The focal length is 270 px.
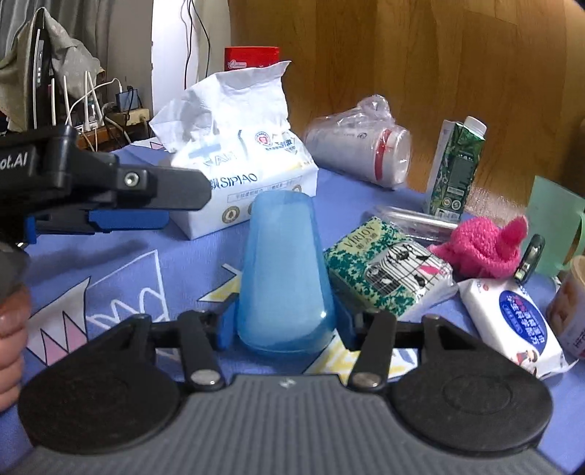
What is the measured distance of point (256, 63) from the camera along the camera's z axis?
1.177 ft

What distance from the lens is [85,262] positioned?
7.14 inches

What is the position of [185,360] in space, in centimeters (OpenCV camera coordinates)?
(-2.6, 3.3, 6.3)

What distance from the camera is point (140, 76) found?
56.6cm

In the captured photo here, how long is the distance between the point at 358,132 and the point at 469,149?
0.525 ft

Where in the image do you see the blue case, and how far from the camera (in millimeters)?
[281, 266], 135 millimeters

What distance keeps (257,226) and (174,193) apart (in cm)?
7.3

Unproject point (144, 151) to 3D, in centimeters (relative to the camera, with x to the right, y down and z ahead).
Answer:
(-24.1, -14.4, 41.1)

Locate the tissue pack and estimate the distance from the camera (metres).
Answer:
(241, 171), 0.218 metres

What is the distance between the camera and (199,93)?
183mm

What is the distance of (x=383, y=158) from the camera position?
1.065 ft

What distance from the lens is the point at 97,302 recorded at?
5.81 inches

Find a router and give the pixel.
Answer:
(86, 109)

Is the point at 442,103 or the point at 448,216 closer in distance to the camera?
the point at 448,216

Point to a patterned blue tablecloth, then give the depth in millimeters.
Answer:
[120,277], 170 millimeters

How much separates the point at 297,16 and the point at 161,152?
359 millimetres

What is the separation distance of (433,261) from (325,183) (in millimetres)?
210

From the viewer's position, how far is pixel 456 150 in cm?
23.9

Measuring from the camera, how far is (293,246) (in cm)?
14.8

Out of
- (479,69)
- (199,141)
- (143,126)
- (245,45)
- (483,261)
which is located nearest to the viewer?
(483,261)

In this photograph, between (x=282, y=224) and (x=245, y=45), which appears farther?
(x=245, y=45)
